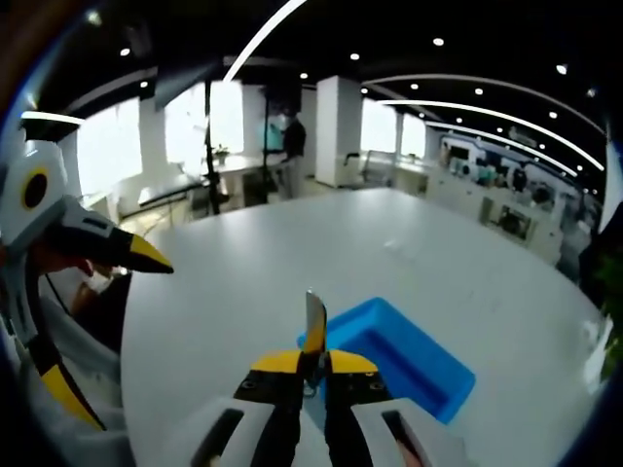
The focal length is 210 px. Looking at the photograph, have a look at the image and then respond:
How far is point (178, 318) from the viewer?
263 mm

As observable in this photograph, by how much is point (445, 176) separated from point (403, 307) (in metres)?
2.374

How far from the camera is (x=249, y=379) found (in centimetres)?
6.7

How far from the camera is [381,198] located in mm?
864

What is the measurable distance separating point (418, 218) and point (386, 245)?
11.44 inches

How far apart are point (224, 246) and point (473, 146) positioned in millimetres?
5362

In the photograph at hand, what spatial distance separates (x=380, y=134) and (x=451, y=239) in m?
4.395

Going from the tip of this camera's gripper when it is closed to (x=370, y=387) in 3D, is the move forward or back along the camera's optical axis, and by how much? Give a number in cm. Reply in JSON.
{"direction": "back", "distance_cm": 6.3}

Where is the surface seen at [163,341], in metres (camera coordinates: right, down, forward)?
(-0.222, 0.137, 0.219)

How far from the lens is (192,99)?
2358 millimetres

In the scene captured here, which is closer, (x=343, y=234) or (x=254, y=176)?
(x=343, y=234)

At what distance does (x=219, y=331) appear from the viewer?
0.255 m

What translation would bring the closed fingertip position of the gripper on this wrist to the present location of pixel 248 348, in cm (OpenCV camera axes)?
(-8.9, 6.8, 11.1)

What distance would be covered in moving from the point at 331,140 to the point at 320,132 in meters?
0.328

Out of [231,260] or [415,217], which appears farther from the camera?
[415,217]

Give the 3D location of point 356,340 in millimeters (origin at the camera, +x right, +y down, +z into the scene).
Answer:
(57, 122, 252)

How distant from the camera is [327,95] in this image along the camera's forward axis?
290.2cm

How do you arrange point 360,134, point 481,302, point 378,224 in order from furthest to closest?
point 360,134, point 378,224, point 481,302

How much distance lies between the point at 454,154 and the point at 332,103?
2.818 metres

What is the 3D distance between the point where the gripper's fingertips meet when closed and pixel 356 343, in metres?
0.147

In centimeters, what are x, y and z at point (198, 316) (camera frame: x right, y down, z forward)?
(-18.1, 10.6, 27.3)

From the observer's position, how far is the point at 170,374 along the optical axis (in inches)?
7.06

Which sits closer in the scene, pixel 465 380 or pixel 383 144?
pixel 465 380

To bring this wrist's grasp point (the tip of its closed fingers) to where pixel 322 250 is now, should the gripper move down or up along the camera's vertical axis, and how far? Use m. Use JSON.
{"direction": "up", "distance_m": 0.058}

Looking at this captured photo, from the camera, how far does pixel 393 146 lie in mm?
4252

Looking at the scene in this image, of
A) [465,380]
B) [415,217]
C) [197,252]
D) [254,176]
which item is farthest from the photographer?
[254,176]

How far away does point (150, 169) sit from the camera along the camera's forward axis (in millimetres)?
2659
